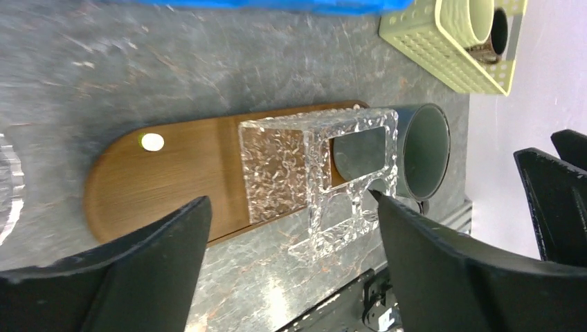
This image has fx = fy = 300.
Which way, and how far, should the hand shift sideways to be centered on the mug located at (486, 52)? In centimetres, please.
right 27.4 cm
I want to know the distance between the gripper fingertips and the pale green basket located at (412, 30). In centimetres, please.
30.0 cm
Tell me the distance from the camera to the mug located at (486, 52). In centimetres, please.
42.7 cm
